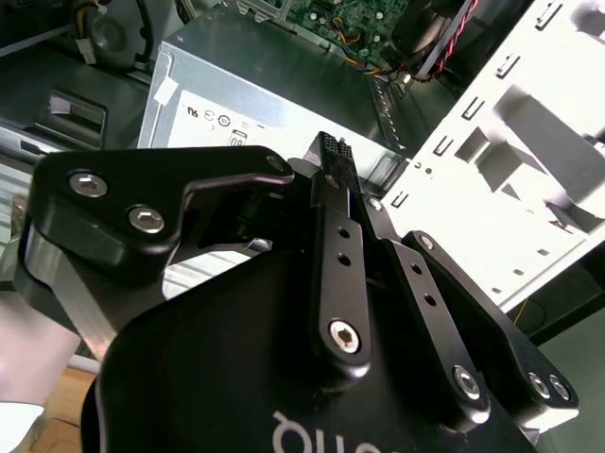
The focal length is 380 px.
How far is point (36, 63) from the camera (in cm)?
29.5
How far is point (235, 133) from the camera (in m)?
0.208
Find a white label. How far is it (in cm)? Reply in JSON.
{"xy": [204, 123], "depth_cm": 20.5}
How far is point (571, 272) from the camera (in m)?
1.560
